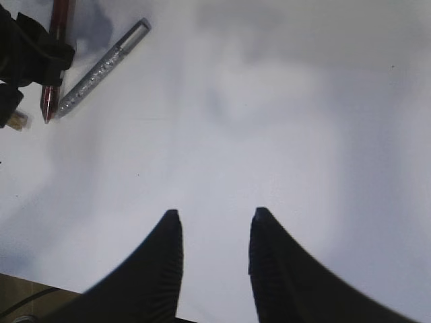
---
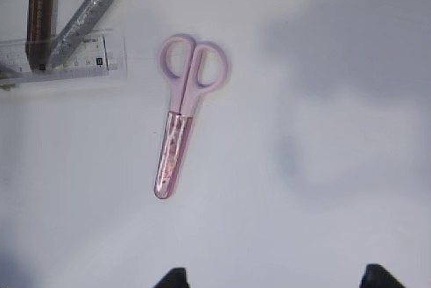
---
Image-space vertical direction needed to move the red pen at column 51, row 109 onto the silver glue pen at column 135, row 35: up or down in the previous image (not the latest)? up
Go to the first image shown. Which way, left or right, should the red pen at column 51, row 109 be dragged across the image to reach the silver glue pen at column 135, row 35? right
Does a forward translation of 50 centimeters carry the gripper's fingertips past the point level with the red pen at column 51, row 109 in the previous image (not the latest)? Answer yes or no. yes
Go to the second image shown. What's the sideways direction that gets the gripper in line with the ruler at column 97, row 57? left
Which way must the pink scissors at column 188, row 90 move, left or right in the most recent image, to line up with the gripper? right
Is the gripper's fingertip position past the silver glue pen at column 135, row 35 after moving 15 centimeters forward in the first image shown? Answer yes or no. no
